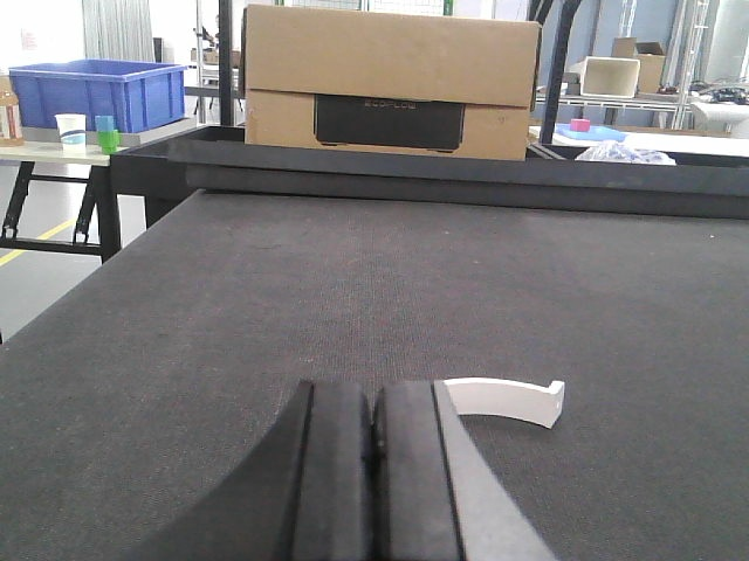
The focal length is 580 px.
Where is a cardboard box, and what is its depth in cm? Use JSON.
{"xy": [342, 81], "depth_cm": 88.8}
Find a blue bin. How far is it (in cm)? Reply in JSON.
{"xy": [138, 92], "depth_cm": 142.6}
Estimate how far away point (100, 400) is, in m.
0.388
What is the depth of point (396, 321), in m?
0.521
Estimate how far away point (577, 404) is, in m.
0.414
